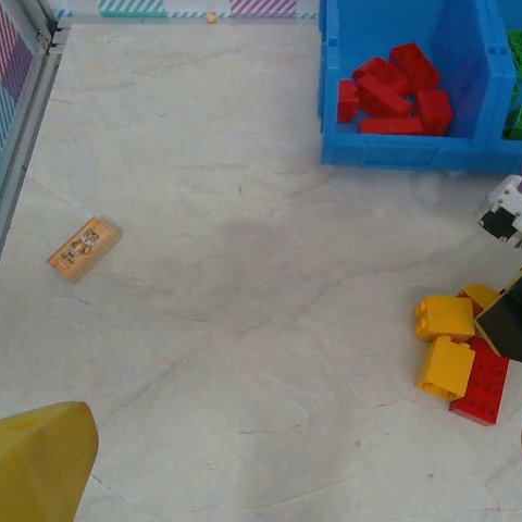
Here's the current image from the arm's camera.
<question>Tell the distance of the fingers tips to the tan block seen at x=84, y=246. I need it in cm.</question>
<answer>36.1 cm</answer>
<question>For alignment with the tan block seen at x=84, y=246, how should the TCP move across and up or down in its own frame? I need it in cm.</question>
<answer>left: 20.2 cm and down: 8.4 cm</answer>
